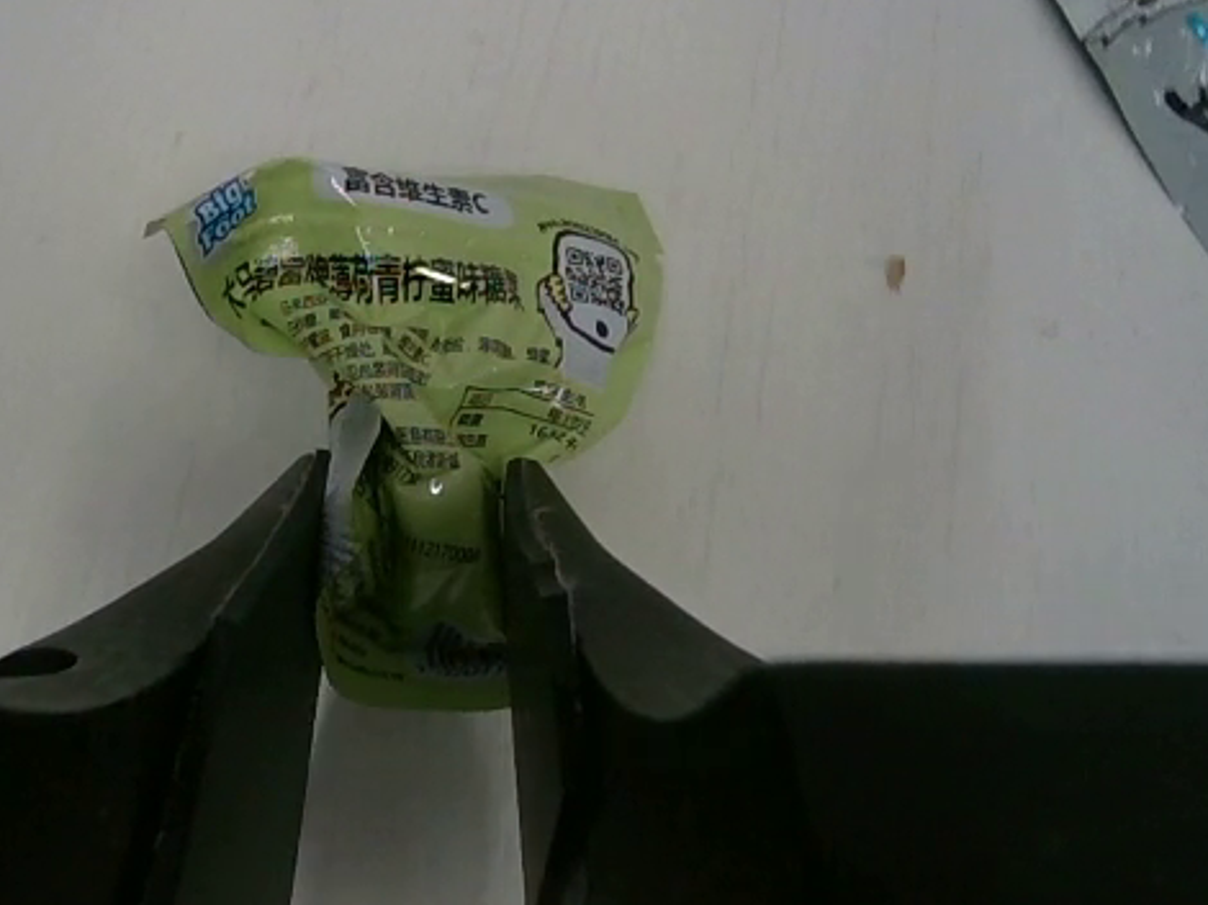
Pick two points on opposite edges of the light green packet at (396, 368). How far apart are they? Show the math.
Physical size ≈ 7.4 cm
Endpoints: (374, 702), (410, 176)
Size in the image = √((410 - 374)² + (702 - 176)²) = 527 px
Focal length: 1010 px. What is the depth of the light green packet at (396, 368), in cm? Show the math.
Depth = focal length × physical size / size in the image = 1010 × 7.4 / 527 = 14.2 cm
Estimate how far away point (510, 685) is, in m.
0.14
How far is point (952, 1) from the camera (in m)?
0.21
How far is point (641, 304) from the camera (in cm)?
16.0
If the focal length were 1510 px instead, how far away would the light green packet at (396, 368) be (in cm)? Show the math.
Depth = focal length × physical size / size in the image = 1510 × 7.4 / 527 = 21.2 cm
